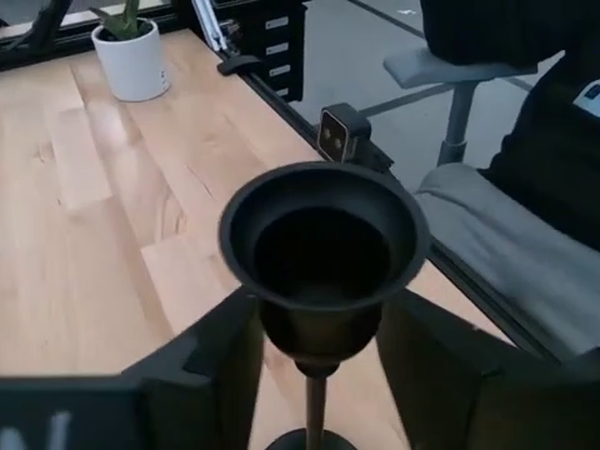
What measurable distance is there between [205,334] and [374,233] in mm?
36

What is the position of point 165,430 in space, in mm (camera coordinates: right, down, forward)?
(-13, 21, 40)

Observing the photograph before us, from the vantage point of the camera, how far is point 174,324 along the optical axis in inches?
11.15

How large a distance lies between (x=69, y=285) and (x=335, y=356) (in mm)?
293

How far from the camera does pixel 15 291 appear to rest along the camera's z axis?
0.991ft

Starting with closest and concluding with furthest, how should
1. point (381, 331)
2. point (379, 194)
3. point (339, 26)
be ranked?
point (379, 194) < point (381, 331) < point (339, 26)

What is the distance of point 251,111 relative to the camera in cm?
47.9

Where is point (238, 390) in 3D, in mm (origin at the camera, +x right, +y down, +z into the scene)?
(-11, 29, 71)

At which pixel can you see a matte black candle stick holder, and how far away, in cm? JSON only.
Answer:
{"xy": [321, 250], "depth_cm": 8.4}

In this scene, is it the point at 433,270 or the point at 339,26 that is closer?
the point at 433,270

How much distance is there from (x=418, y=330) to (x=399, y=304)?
1.2cm

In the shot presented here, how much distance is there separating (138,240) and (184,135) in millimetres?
157

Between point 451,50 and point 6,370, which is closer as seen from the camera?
point 6,370

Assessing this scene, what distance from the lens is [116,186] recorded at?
15.20 inches

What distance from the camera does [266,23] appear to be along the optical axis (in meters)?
0.717

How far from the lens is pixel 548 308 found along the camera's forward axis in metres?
0.483

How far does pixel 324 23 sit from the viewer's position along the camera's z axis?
2864 millimetres

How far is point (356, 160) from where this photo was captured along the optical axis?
1.240 ft
